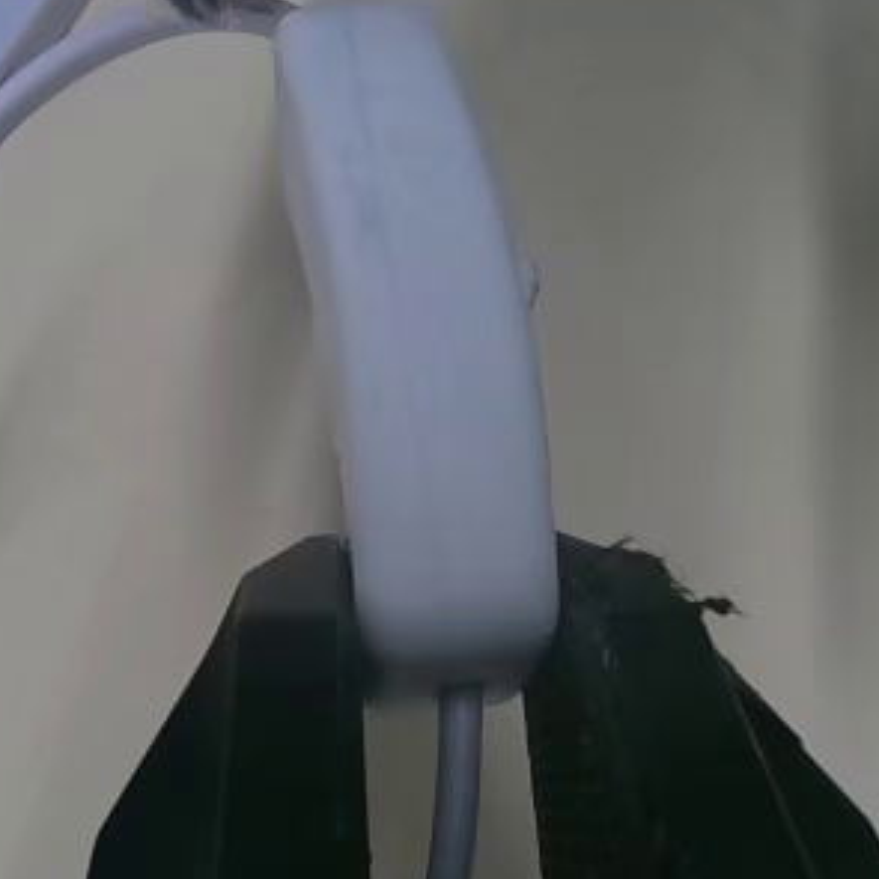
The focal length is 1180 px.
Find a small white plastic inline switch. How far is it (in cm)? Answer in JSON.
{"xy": [418, 278], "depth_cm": 7.9}
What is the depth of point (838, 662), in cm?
13.9
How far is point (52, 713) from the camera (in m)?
0.155
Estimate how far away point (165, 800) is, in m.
0.069
